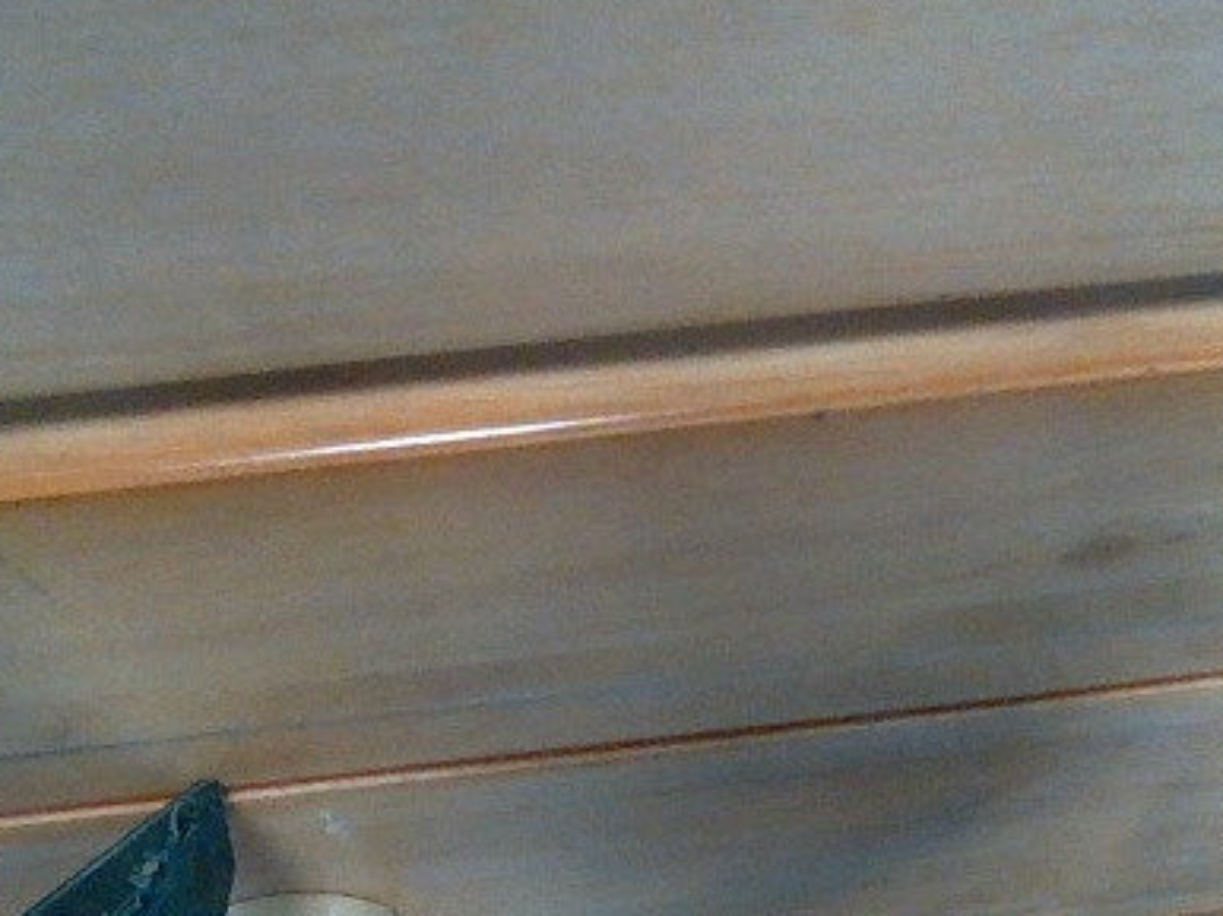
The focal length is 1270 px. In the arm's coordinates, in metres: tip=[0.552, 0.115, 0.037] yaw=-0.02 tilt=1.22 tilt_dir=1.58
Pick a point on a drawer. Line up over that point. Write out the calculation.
Drawer: at (866, 832)
Going straight down, the gripper lands at: (712, 808)
Error right in the picture ≈ 0.014 m
Error up in the picture ≈ 0.004 m
Picture right, in the arm's axes = (cos(yaw), sin(yaw)) = (cos(-0.02), sin(-0.02)) = (1.000, -0.020)
Picture up, in the arm's axes = (-sin(yaw), cos(yaw)) = (0.020, 1.000)
Move = error right × picture right + error up × picture up = 0.014 × (1.000, -0.020) + 0.004 × (0.020, 1.000) = (0.014, 0.004) m
Target = tip + move = (0.552, 0.115) + (0.014, 0.004) = (0.566, 0.119) m
Length of the move = √(0.014² + 0.004²) = 0.015 m
Lined up before the move (within 0.02 m)? 0.015 < 0.02, so yes
